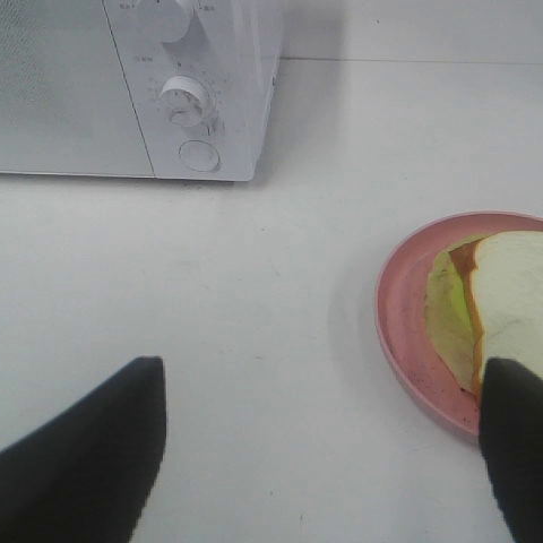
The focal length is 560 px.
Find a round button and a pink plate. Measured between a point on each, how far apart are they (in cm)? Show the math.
Round button: at (198, 155), depth: about 50.9 cm
Pink plate: at (417, 364), depth: about 41.5 cm
Offset in the image plane: about 24.9 cm
Depth offset = 50.9 - 41.5 = 9.4 cm
Distance = sqrt(offset in the image plane^2 + depth offset^2) = sqrt(24.9^2 + 9.4^2) = 26.6 cm
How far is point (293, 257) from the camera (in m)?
0.492
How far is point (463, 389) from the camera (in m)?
0.403
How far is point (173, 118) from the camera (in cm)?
45.8
